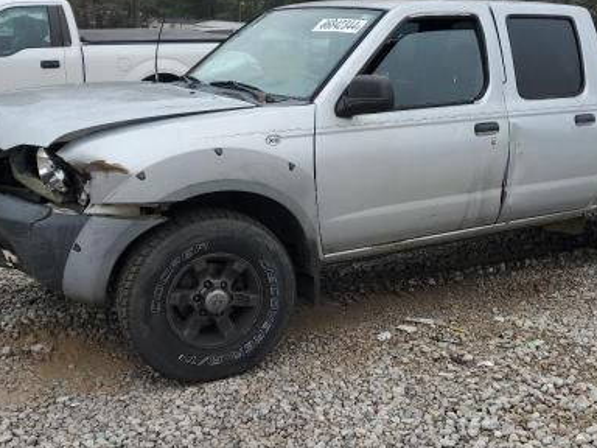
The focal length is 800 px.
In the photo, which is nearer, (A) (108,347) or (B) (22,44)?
(A) (108,347)

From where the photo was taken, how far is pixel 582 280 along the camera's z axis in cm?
541

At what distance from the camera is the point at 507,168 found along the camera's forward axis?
4552 millimetres

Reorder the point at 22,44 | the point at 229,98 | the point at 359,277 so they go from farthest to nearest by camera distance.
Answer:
the point at 22,44
the point at 359,277
the point at 229,98

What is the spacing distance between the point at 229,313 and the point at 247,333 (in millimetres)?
134

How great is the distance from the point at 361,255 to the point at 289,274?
21.3 inches

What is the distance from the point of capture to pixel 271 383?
382 centimetres

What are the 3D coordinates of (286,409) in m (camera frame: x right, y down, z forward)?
(-0.05, 0.82, 3.58)

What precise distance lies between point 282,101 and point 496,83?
1.34m

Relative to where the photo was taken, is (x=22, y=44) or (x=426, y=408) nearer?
(x=426, y=408)

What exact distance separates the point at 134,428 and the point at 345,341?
1.33 meters

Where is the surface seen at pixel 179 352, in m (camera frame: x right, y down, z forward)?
(-0.53, 0.58, 3.65)

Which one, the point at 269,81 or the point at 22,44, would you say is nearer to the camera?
the point at 269,81

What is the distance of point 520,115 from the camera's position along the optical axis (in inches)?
179

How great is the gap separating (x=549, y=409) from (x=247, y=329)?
1.43m

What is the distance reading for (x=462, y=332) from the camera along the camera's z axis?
4464 millimetres

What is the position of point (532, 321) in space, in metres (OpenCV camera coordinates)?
(1.37, 0.57, 4.66)

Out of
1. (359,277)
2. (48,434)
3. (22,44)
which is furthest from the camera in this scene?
(22,44)

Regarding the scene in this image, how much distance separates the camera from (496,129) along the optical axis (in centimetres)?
445

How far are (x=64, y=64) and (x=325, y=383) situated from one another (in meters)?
6.67

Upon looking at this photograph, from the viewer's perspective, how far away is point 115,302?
11.7ft

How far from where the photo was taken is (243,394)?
3696 mm

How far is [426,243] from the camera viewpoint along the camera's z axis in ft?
14.6
